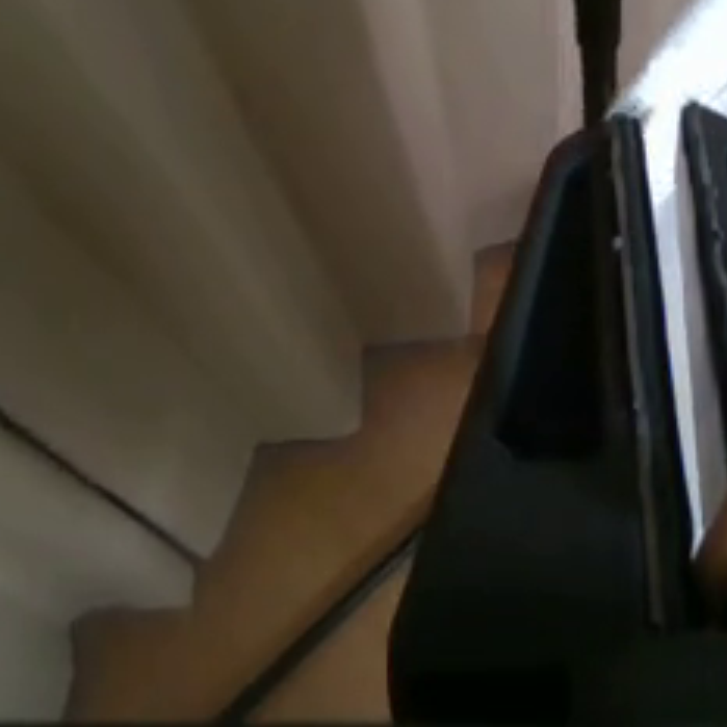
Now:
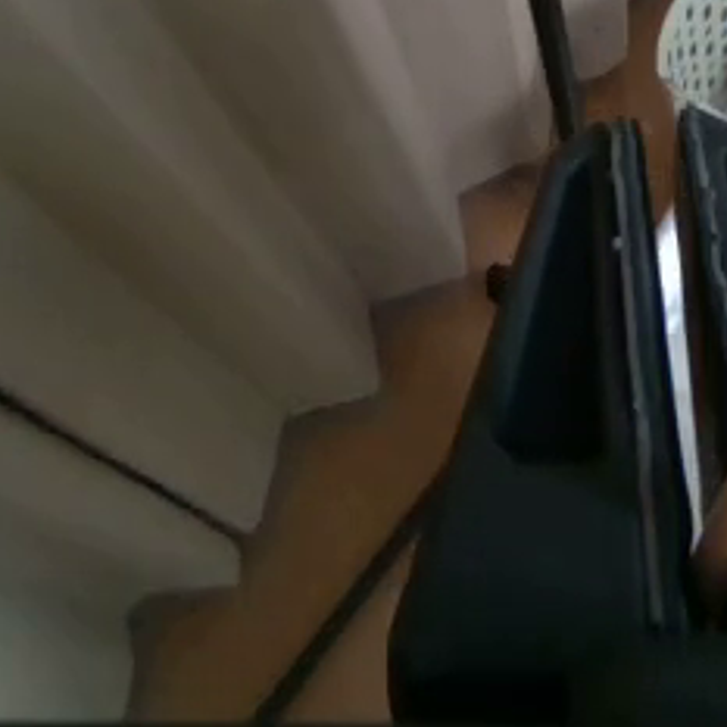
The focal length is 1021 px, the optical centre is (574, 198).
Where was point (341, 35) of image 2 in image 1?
[388, 94]
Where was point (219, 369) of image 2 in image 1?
[206, 393]
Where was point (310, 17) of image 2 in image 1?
[360, 72]
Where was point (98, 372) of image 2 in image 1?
[84, 388]
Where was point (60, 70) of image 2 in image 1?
[103, 100]
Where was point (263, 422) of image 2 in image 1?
[239, 448]
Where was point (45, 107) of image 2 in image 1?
[81, 132]
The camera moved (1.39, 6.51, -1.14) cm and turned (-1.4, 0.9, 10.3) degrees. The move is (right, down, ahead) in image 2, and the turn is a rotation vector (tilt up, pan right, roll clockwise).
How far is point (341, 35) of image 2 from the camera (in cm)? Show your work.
In image 1: (388, 94)
Lens distortion: small
Without the rotation = (388, 94) rotated by (1.4, -0.9, -10.3) degrees = (353, 105)
Disparity in y = 105 - 35 = 70 px
Pixels from centre = 105 - 198 = -93 px
Depth = (focal length × move down - pixels from centre × move ahead) / disparity = (1021 × 6.51 - (-93) × (-1.14)) / 70 = (6646.71 - 106.02) / 70 = 6540.69 / 70 = 93.4 cm
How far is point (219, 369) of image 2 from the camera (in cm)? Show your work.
In image 1: (206, 393)
Lens distortion: small
Without the rotation = (206, 393) rotated by (1.4, -0.9, -10.3) degrees = (228, 432)
Disparity in y = 432 - 369 = 63 px
Pixels from centre = 432 - 198 = 234 px
Depth = (focal length × move down - pixels from centre × move ahead) / disparity = (1021 × 6.51 - 234 × (-1.14)) / 63 = (6646.71 - (-266.76)) / 63 = 6913.47 / 63 = 109.7 cm
